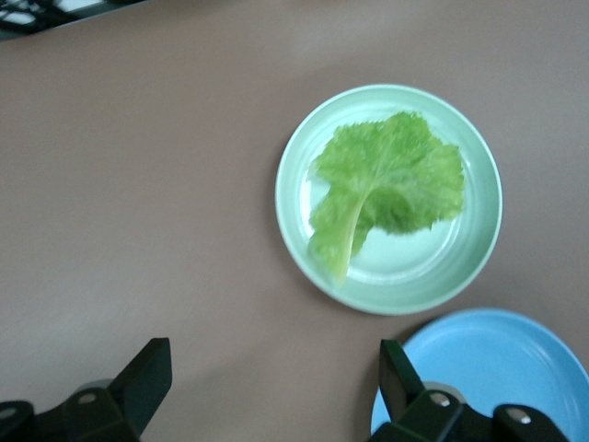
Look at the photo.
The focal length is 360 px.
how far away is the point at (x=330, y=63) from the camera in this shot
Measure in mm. 343 mm.
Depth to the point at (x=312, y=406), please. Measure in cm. 30.8 cm.
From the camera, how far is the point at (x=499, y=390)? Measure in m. 0.310 m.
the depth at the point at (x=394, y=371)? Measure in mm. 126 mm.
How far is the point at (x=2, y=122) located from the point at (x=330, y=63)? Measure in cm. 30.4 cm.
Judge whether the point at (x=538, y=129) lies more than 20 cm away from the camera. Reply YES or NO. YES.
